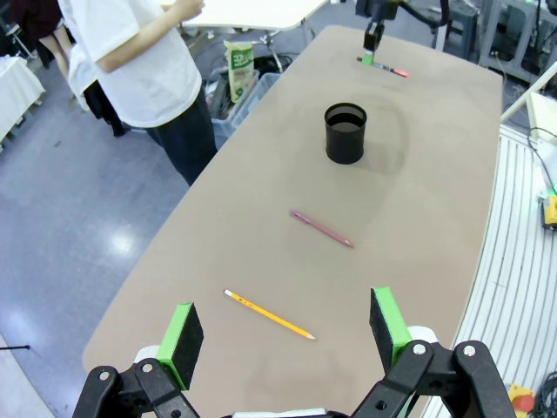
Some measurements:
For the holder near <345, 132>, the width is 3.0 inches.
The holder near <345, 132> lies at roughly 22.4 inches from the camera.
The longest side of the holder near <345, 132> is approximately 5.0 inches.
